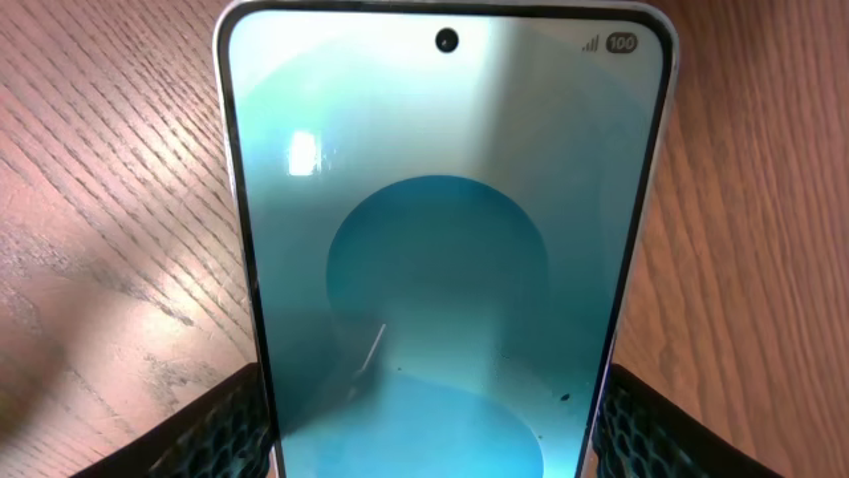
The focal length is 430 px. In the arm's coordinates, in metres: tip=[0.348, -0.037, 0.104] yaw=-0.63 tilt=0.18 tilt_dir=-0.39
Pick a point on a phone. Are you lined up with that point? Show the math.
Phone: pixel (443, 126)
Spot straight below the gripper: (423, 392)
Error right in the picture ≈ 0.003 m
Error up in the picture ≈ 0.058 m
Picture right, in the arm's axes = (cos(yaw), sin(yaw)) = (cos(-0.63), sin(-0.63)) = (0.808, -0.589)
Picture up, in the arm's axes = (-sin(yaw), cos(yaw)) = (0.589, 0.808)
Move = error right * picture right + error up * picture up = 0.003 * (0.808, -0.589) + 0.058 * (0.589, 0.808) = (0.037, 0.045) m
Goal = tip + move = (0.348, -0.037) + (0.037, 0.045) = (0.385, 0.008) m
Distance to move = sqrt(0.037^2 + 0.045^2) = 0.058 m
Lined up (within 0.02 m)? 0.058 >= 0.02, so no
